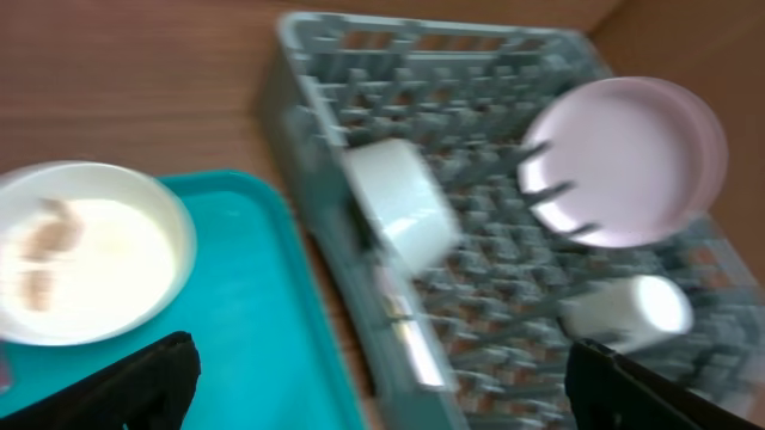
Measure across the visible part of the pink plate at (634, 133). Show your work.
Physical size: about 18.5 cm
Edge pixels: (623, 78), (623, 246)
Apparent size = 246 - 78 = 168 px
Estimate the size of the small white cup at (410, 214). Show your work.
Physical size: about 10.1 cm
Edge pixels: (370, 144), (437, 261)
Apparent size = sqrt((437 - 370)^2 + (261 - 144)^2) = 135 px
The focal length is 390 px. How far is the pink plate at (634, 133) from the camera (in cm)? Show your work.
Distance = focal length * physical size / apparent size = 390 * 18.5 / 168 = 42.9 cm
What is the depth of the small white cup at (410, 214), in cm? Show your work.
Distance = focal length * physical size / apparent size = 390 * 10.1 / 135 = 29.2 cm
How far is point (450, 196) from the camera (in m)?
0.448
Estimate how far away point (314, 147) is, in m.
0.322
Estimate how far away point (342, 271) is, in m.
0.322
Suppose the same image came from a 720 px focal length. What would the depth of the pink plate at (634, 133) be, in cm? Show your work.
Distance = focal length * physical size / apparent size = 720 * 18.5 / 168 = 79.3 cm
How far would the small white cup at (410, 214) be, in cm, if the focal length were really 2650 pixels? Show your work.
Distance = focal length * physical size / apparent size = 2650 * 10.1 / 135 = 198.3 cm
